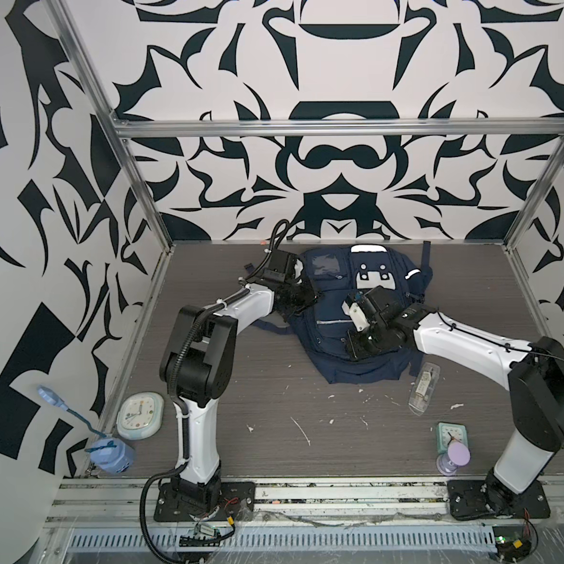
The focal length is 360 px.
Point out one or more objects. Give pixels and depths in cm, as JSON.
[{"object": "small green square clock", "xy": [448, 433], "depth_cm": 82.8}, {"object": "round mint alarm clock", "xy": [142, 409], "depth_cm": 85.3}]
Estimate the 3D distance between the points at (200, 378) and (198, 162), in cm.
73.1
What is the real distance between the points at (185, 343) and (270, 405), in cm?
47.2
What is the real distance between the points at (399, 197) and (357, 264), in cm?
27.1
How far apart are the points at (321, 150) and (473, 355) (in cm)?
71.8
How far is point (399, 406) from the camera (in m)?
0.893
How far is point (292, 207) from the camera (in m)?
1.171
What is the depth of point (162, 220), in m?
1.211
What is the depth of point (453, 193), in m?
1.161
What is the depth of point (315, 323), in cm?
92.9
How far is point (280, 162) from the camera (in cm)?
105.8
